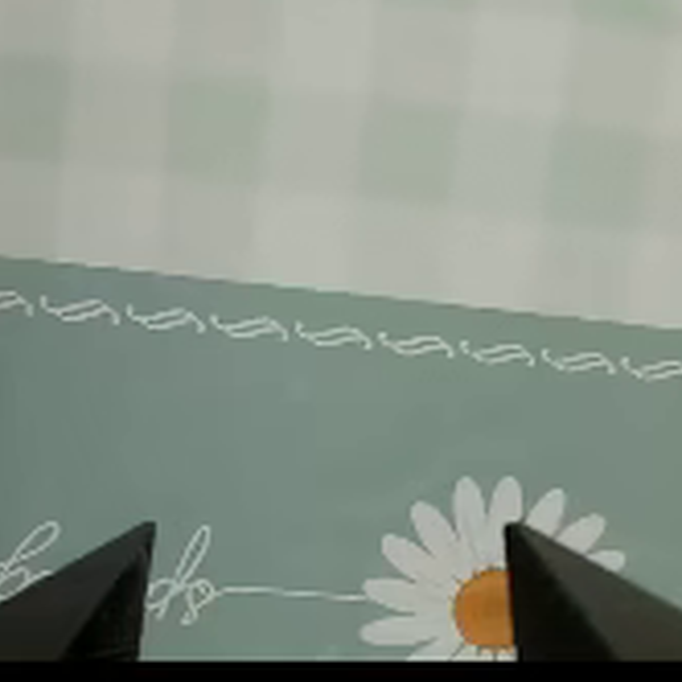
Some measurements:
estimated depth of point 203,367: 39.7 centimeters.
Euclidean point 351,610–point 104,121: 23.3 centimeters.
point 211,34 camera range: 38.3 centimeters.
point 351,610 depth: 41.3 centimeters.
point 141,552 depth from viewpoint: 18.0 centimeters.
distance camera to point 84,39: 37.9 centimeters.
